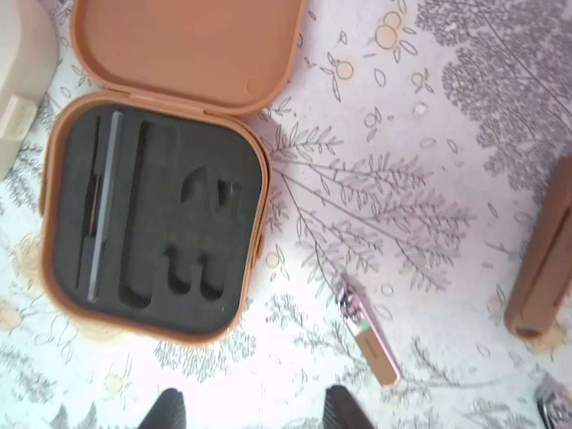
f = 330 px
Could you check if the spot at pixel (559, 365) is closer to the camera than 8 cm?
No
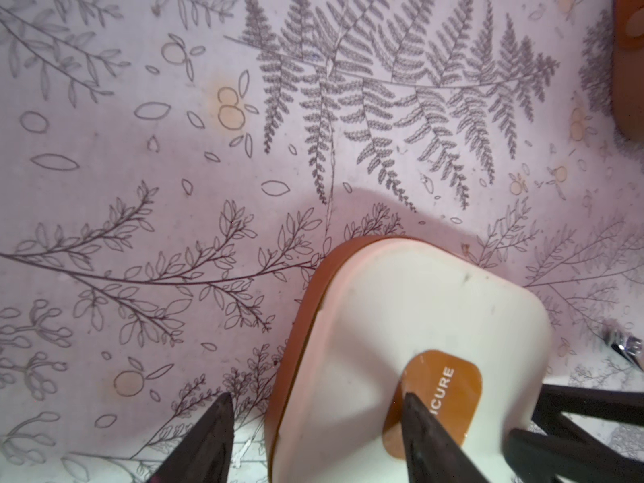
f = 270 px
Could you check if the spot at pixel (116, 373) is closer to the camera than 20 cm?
Yes
